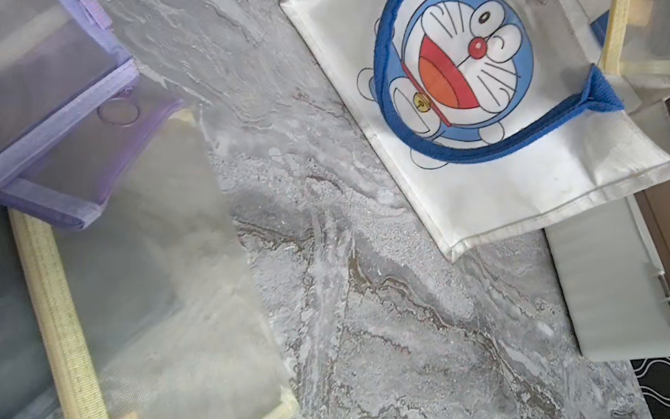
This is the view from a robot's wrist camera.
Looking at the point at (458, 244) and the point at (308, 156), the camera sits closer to the point at (308, 156).
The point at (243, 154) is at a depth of 325 millimetres.
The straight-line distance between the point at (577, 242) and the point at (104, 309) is 461 millimetres.
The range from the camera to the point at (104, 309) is 258 millimetres.
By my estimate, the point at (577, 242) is 466 millimetres from the camera.
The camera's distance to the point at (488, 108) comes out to 332 millimetres.
